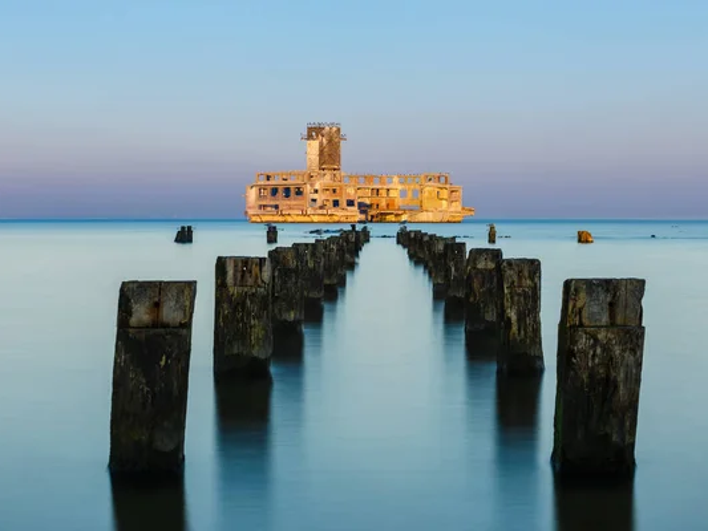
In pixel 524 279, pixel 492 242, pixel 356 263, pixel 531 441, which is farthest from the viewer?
pixel 492 242

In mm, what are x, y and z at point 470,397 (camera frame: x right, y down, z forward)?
(1045, 1182, 8744)

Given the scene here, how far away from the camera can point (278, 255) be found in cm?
1230

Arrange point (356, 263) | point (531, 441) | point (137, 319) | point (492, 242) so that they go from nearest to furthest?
point (137, 319) → point (531, 441) → point (356, 263) → point (492, 242)

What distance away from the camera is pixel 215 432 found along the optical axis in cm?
734

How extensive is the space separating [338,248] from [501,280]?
566 inches

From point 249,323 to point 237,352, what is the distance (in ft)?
1.41

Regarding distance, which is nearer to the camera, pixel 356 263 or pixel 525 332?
pixel 525 332

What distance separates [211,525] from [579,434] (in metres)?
2.18

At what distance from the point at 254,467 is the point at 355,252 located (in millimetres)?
30951

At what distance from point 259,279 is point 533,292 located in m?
2.47

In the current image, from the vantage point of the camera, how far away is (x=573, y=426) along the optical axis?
5736mm

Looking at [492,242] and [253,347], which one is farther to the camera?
[492,242]

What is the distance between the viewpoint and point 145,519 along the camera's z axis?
17.3ft

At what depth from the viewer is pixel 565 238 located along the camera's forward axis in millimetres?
79388

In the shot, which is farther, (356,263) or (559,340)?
(356,263)

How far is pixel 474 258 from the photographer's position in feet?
41.7

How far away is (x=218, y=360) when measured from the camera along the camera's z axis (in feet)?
29.8

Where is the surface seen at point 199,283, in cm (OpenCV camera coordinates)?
(-368, 43, 2343)

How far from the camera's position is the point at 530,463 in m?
6.39

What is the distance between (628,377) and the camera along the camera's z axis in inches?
222

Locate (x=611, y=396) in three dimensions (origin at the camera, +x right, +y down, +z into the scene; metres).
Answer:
(1.49, 0.76, 5.66)

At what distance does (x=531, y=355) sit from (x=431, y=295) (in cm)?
1085
